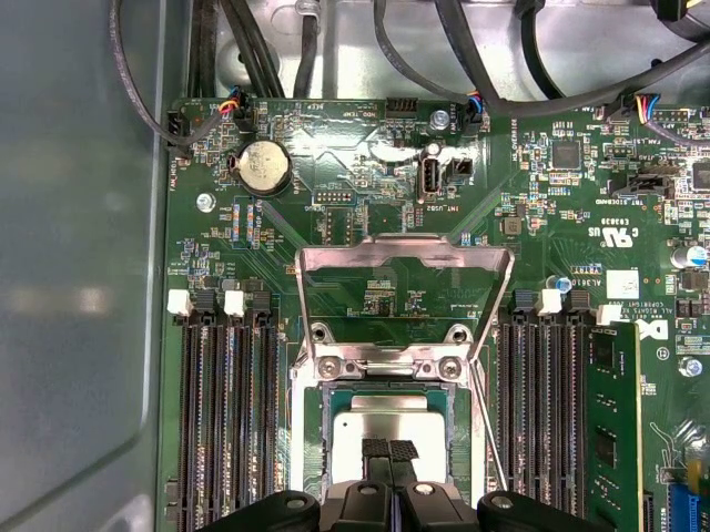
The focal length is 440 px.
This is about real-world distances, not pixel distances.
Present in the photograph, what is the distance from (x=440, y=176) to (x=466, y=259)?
0.065 metres

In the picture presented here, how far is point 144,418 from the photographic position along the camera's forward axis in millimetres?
165

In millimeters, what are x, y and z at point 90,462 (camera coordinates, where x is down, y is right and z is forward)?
(58, -81, 132)

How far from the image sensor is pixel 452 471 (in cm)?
17.0

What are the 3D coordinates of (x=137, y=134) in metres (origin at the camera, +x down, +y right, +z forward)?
(-0.050, -0.079, 0.158)

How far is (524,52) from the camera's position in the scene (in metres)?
0.188

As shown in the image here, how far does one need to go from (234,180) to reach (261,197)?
0.043ft

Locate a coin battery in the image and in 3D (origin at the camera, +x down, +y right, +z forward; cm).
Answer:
(264, 166), at (-4.1, -3.6, 17.2)

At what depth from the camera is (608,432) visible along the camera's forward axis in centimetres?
15.4

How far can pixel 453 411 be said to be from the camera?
0.170 m

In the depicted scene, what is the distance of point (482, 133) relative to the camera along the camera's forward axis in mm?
180

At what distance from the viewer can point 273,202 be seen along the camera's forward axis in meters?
0.178

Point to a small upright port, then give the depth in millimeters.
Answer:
(429, 176), 166 millimeters

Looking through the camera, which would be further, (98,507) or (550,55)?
(550,55)

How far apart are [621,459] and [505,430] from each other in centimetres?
4.0

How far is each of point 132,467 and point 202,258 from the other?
0.264ft

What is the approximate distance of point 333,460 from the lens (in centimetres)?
16.5

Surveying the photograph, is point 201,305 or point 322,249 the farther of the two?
point 201,305

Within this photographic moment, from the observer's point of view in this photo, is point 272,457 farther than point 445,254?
Yes
